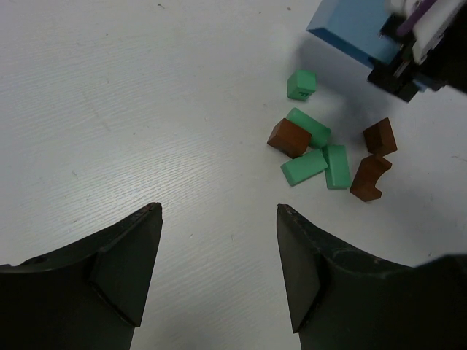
How far do the arm's fingertips sit from the blue box at (357,25)?
Approximately 31.3 cm
